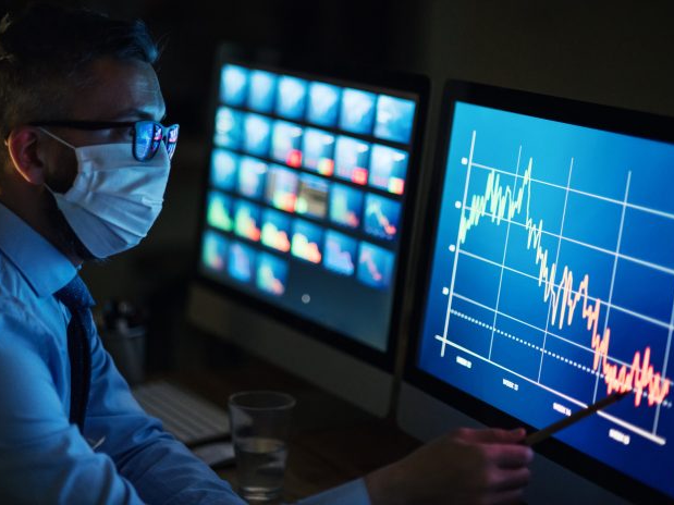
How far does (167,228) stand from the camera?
3.09 metres

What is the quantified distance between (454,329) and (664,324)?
338 millimetres

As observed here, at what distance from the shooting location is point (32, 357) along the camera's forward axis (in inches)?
41.8

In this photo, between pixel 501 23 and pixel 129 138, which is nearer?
pixel 129 138

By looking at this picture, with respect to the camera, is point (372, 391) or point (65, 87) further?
point (372, 391)

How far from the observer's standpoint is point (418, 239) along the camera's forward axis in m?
1.48

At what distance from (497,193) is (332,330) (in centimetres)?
46

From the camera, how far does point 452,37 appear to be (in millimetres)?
1786

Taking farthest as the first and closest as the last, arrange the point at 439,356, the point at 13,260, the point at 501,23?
the point at 501,23
the point at 439,356
the point at 13,260

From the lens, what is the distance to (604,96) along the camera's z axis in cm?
151

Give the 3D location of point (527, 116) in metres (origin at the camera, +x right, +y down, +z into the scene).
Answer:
(0.23, -0.17, 1.22)

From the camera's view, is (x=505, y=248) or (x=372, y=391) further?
(x=372, y=391)

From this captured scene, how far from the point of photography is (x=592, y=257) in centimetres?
114

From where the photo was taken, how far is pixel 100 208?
1224mm

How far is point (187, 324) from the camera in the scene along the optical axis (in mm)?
2750

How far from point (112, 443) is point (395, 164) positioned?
569 millimetres

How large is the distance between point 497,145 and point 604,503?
451 millimetres

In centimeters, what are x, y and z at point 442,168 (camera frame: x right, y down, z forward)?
(14, -11, 135)

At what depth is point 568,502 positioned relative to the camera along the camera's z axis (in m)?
1.18

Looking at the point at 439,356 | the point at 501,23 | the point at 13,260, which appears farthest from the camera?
the point at 501,23

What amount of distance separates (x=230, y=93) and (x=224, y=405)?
0.56 meters

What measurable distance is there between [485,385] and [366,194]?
1.26ft

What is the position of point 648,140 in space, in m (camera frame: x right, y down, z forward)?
(0.34, -0.12, 1.08)
